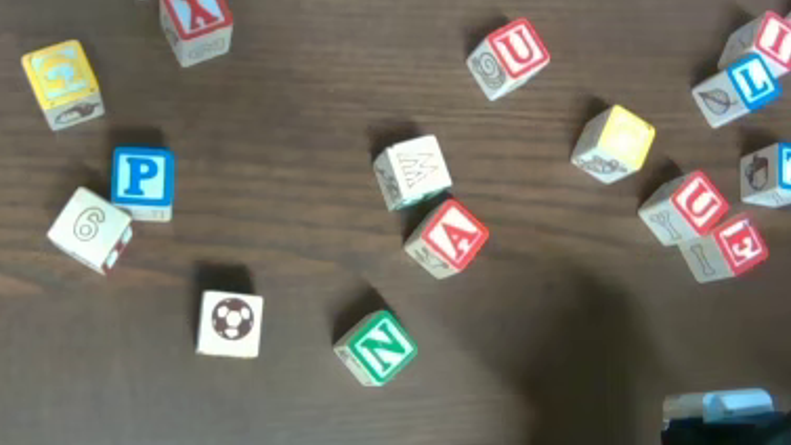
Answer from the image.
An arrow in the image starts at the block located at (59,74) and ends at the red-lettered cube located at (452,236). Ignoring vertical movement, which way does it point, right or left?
right
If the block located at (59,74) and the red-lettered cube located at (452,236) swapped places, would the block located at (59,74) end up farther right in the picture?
yes
